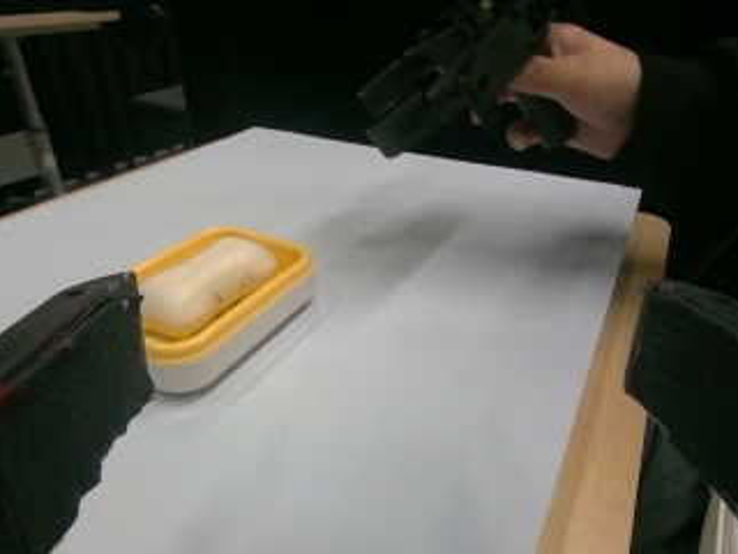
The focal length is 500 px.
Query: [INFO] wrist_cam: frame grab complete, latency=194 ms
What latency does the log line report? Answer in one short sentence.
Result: The log line reports a latency of 194 ms.
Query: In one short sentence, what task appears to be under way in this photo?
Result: The gripper seems to be set up to handle an item on the table, perhaps to pick it up.
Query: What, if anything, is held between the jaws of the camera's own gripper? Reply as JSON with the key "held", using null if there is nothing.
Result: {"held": null}
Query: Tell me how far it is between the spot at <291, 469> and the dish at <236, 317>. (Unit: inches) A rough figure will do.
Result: Approximately 3 in.
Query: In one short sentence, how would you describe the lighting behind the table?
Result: The area behind the table is very dark.
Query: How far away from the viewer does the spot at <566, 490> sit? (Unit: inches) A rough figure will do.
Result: About 9 in.
